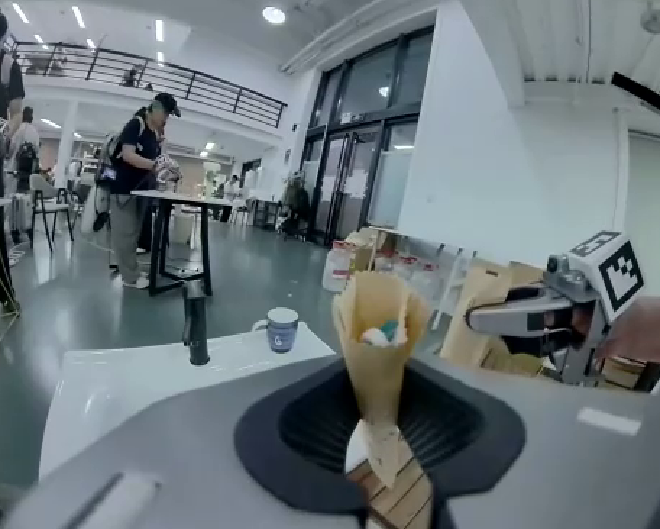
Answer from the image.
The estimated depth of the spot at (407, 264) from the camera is 2055 mm.
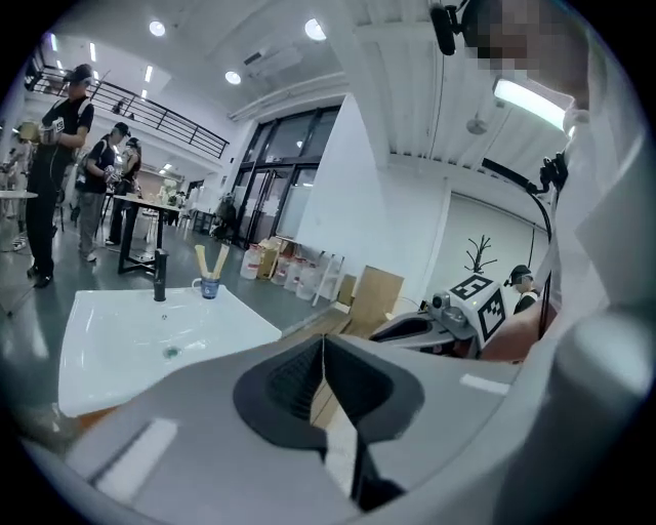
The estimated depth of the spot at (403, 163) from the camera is 2060 mm.
